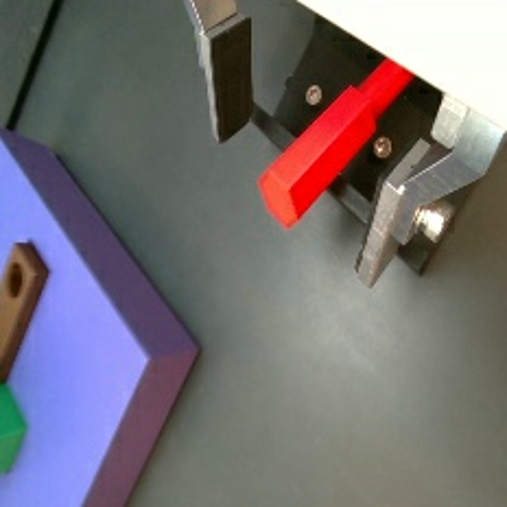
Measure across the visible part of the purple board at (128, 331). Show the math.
Physical size ~ 11.2 cm
Opposite edges: (29, 331), (184, 331)
Apparent size = 184 - 29 = 155 px
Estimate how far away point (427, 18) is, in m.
0.07
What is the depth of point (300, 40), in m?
0.23
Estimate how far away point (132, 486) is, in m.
0.26
